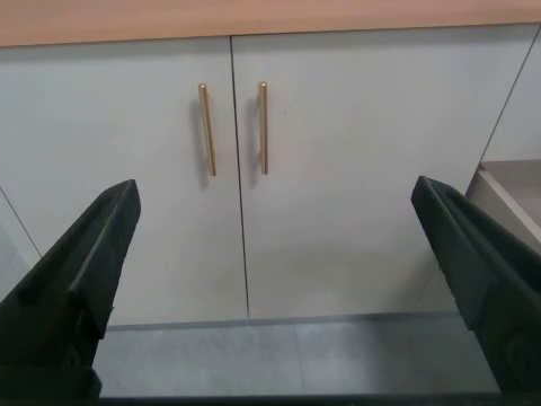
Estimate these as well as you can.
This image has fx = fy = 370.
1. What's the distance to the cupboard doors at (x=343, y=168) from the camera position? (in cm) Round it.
62 cm
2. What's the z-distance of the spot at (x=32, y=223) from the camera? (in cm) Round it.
63 cm
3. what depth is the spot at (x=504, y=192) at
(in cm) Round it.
62 cm
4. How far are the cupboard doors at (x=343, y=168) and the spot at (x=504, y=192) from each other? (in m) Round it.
0.27 m
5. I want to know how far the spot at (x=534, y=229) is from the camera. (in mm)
548 mm
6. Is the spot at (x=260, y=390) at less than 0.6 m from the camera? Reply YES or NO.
NO
